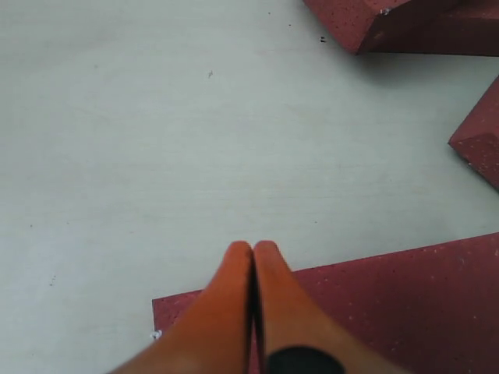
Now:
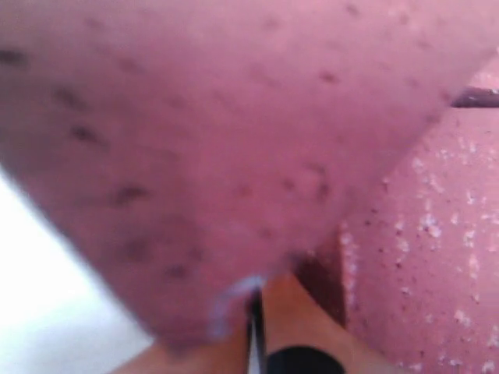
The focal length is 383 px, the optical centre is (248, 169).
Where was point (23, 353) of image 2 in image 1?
[342, 121]
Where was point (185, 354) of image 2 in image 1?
on the gripper
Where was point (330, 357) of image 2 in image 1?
on the gripper
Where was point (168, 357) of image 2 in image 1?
on the gripper
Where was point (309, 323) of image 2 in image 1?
on the gripper
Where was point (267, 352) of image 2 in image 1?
on the gripper
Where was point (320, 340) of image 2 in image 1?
on the gripper
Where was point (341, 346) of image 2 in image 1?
on the gripper
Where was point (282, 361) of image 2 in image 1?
on the gripper
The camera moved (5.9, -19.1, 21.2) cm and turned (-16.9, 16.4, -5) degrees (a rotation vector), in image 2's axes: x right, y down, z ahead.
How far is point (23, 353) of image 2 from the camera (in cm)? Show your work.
In image 1: (342, 121)
Lens distortion: small
Corrected for the turn = (342, 121) rotated by (16.9, -16.4, 5) degrees = (242, 5)
Disparity in y = 5 - 353 = -348 px
Pixels from centre = 5 - 169 = -164 px
Depth = (focal length · move down - pixels from centre · move ahead) / disparity = (383 · (-19.1) - (-164) · 21.2) / (-348) = (-7315.3 - (-3476.8)) / (-348) = -3838.5 / (-348) = 11.0 cm
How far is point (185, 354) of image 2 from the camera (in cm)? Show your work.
In image 1: it moves with the camera, so can't triangulate
Depth by eye ≈ 6.3 cm
